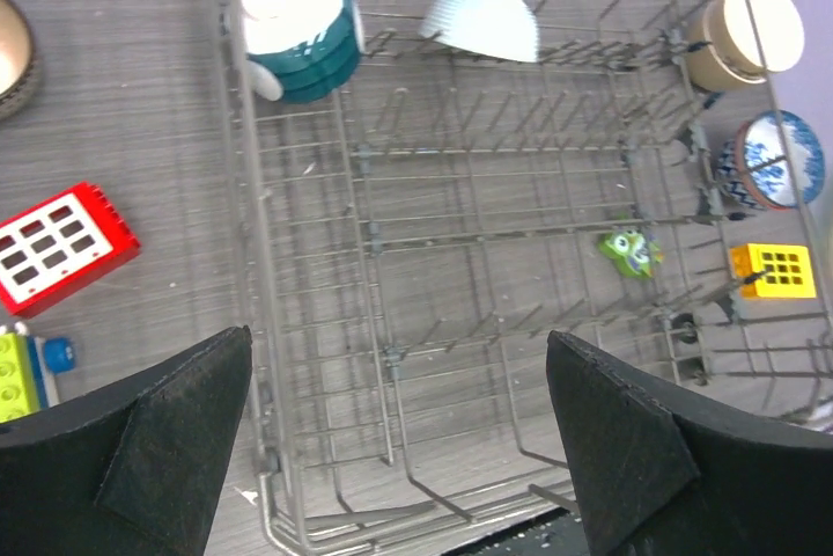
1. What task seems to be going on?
The robot seems to be loading or unloading dishes in a wire rack.
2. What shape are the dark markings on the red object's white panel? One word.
Rectangles
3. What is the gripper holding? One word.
Nothing
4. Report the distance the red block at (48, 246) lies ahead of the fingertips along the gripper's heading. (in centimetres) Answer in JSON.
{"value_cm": 17.9}
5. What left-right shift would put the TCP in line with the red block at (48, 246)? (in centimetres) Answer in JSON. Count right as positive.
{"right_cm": -26.8}
